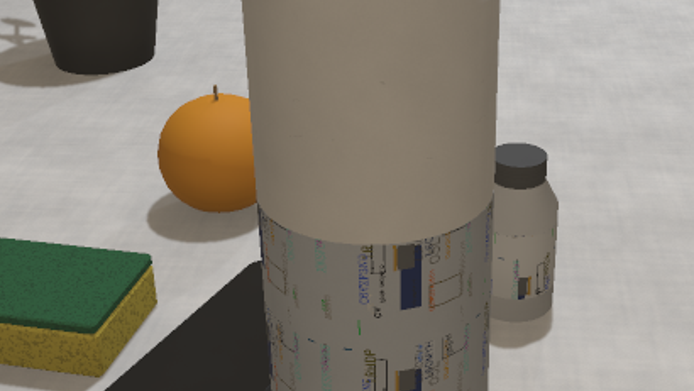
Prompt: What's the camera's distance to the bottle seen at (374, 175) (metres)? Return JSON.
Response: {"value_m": 0.338}

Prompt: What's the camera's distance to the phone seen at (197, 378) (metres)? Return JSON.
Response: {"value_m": 0.529}

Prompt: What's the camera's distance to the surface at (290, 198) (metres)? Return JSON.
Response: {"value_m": 0.354}

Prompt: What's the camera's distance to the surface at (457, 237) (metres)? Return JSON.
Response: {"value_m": 0.360}

